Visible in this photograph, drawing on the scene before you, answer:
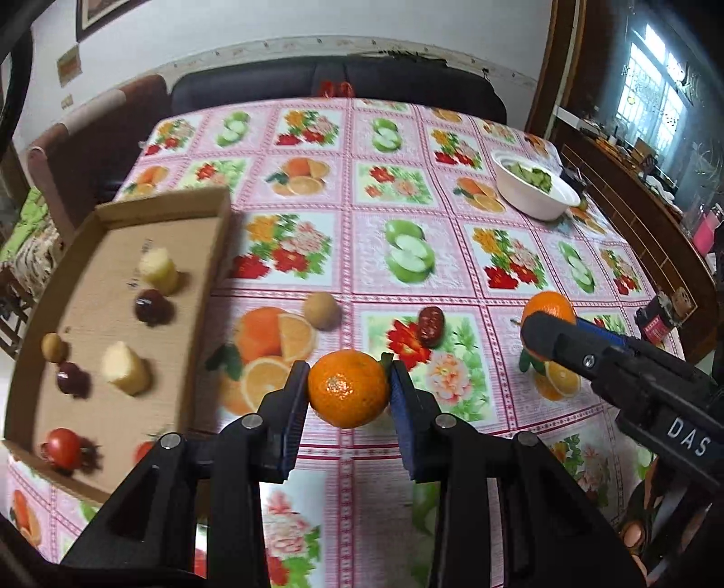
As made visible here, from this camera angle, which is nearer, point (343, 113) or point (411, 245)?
point (411, 245)

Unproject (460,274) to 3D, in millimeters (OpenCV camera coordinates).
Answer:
(109, -22, 254)

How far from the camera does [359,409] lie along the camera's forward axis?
0.328 feet

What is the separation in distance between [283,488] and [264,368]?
0.085 m

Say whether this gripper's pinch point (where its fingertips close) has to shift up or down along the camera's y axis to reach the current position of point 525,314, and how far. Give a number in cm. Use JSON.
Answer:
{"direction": "up", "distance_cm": 2.6}

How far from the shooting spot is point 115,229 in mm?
262

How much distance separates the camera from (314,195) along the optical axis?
31.1 centimetres

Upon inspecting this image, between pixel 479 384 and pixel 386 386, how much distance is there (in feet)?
0.394

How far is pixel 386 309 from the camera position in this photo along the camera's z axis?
226mm

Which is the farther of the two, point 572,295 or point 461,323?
point 572,295

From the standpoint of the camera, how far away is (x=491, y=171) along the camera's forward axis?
0.395 m

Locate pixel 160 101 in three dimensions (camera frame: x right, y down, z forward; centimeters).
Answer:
(-110.7, -115.0, 105.6)

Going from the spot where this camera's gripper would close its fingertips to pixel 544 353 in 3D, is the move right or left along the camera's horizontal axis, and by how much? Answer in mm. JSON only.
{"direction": "right", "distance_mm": 87}

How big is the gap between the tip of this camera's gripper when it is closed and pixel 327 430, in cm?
6.3

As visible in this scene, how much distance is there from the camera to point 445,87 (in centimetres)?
107.8

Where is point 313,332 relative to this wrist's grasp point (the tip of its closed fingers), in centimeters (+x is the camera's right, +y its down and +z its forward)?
(-2.6, -0.8, 7.9)

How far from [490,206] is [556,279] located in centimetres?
13.3

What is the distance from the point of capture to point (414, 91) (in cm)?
109.1

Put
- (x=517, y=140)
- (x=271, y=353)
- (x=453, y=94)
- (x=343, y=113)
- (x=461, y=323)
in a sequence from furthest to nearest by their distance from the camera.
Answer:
(x=453, y=94) → (x=517, y=140) → (x=343, y=113) → (x=461, y=323) → (x=271, y=353)

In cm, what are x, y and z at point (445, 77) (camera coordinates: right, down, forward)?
(50.8, -114.0, 105.2)

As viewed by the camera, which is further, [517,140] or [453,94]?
[453,94]

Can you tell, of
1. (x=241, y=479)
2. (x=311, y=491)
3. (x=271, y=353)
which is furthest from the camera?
(x=271, y=353)

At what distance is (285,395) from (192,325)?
0.105 meters

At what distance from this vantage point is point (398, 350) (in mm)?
204

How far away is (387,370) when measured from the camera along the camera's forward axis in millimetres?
115

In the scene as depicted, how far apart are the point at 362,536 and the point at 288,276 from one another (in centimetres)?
21.0

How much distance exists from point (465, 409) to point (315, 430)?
106mm
